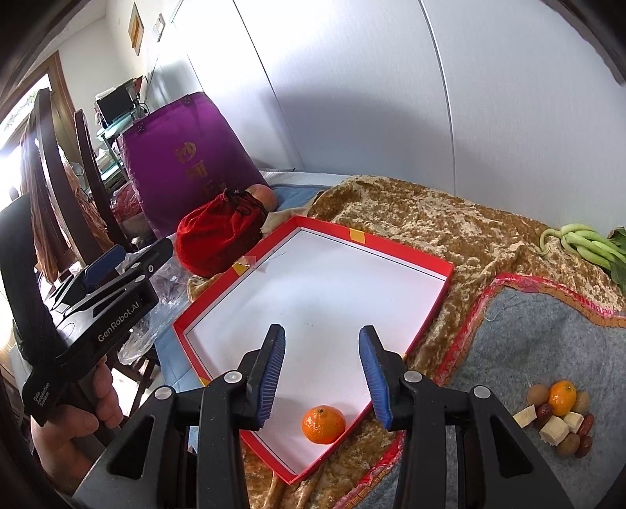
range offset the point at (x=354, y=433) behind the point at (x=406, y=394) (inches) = 3.9
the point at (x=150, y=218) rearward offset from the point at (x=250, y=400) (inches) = 14.5
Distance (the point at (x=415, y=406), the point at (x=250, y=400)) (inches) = 2.1
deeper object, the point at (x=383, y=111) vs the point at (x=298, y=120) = point at (x=298, y=120)
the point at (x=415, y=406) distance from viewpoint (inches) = 2.4
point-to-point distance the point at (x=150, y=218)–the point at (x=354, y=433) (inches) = 21.7
